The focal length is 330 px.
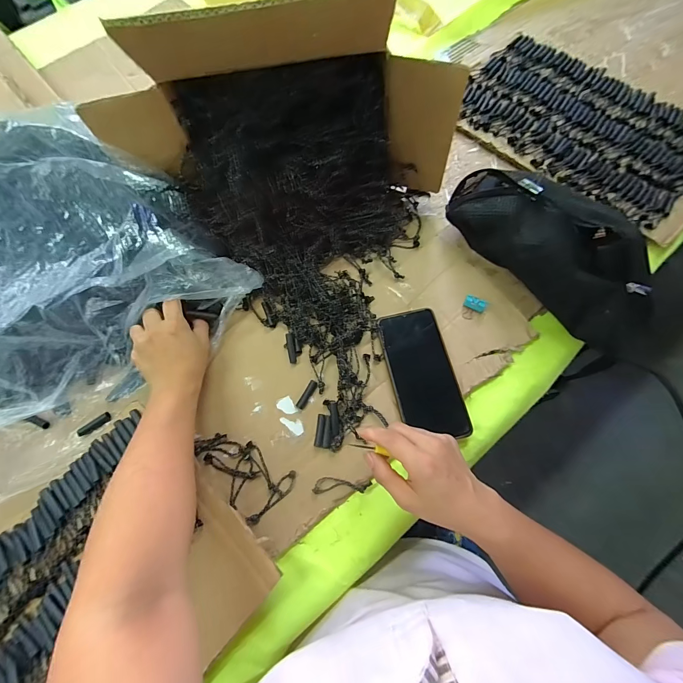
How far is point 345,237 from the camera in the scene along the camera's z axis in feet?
1.479

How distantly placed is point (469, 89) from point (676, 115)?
314 mm

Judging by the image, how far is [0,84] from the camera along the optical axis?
619 mm

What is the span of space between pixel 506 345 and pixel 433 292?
114 mm

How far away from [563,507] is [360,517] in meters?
1.024

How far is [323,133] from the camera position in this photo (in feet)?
1.297

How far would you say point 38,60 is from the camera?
0.682 meters

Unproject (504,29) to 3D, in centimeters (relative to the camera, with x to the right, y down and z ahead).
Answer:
(31.2, -59.6, 63.3)

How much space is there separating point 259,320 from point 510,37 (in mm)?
706

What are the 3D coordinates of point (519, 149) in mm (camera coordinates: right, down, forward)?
(276, -298, 515)

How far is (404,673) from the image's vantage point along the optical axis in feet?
0.693

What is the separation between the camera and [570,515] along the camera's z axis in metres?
1.046

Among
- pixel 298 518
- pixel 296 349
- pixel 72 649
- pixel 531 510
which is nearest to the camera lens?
pixel 72 649

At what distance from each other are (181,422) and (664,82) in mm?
905

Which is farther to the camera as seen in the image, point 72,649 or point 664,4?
point 664,4

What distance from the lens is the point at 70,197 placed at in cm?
39.5

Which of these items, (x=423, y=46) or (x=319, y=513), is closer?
(x=319, y=513)

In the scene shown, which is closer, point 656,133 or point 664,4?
point 656,133

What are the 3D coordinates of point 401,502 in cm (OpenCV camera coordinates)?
(5.3, 14.1, 29.2)

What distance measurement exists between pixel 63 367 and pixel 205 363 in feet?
0.573

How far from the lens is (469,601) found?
0.799ft

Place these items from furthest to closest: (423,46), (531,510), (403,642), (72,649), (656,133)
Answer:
(531,510)
(423,46)
(656,133)
(403,642)
(72,649)

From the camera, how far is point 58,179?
397 mm
